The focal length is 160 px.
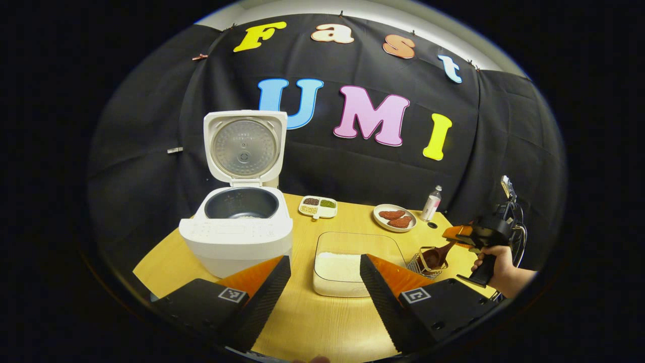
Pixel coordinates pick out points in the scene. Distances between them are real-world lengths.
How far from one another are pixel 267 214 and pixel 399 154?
0.669 metres

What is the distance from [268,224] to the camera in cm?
26.1

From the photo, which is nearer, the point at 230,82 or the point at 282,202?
the point at 282,202

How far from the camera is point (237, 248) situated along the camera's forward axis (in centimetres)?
21.6

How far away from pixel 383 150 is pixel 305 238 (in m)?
0.572

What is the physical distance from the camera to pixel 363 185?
0.802 m

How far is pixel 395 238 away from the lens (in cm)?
52.6

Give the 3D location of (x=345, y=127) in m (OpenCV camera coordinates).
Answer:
(0.105, -0.305, 0.700)

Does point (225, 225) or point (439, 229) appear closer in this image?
point (225, 225)

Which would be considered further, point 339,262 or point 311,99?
point 311,99

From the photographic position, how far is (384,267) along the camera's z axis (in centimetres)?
11.1

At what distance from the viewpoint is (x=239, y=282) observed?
8.7cm

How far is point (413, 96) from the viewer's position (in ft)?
1.898

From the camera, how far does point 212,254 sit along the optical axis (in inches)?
8.11

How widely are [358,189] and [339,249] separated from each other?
458mm

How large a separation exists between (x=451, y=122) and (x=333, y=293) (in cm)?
99.3

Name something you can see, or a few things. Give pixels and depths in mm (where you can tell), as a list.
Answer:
- small divided dish (317,207): 672 mm
- wire holder (417,265)
- table (323,322)
- rice cooker (237,236): 222 mm

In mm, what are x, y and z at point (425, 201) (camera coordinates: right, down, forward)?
(605, 112, 808)
